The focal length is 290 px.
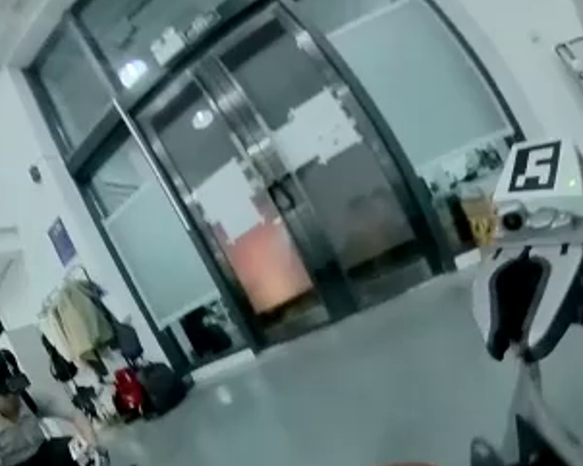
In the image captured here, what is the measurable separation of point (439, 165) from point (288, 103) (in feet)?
3.951

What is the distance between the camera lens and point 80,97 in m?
2.891

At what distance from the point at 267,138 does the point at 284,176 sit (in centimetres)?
34.5

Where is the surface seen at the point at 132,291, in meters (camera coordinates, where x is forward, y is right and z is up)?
(2.679, -1.629, -0.526)

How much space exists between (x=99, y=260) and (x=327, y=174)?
2.227 metres

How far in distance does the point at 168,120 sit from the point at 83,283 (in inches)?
66.63

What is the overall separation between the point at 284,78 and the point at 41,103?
9.738 ft

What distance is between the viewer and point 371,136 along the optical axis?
2310 millimetres

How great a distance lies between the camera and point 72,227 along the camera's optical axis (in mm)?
2474

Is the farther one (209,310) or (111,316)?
(209,310)

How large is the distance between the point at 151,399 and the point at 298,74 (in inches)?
113.74

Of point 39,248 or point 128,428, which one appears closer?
point 128,428

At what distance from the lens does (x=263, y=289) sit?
2.477m

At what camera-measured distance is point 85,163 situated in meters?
2.769

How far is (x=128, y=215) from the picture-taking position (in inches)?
107.65

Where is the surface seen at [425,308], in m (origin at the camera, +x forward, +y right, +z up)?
(1.739, 0.831, -0.412)

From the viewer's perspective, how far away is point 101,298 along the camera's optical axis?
2.160 metres

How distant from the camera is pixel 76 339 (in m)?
1.902

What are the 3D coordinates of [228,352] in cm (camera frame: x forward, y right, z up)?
(251.6, -56.6, -110.3)

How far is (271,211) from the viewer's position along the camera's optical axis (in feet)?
8.051

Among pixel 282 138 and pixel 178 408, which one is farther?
pixel 282 138
